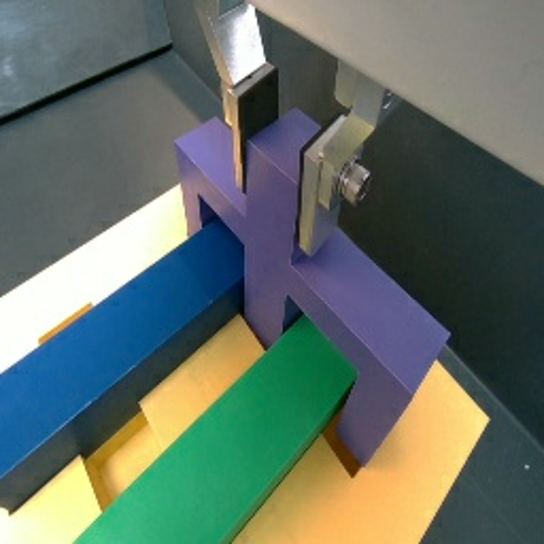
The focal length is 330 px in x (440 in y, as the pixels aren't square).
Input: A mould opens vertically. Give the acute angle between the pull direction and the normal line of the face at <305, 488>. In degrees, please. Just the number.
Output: 2
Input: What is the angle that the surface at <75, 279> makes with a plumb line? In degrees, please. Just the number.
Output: 89
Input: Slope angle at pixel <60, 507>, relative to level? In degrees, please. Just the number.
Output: 1
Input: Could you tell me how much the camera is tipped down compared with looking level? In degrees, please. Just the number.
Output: 54
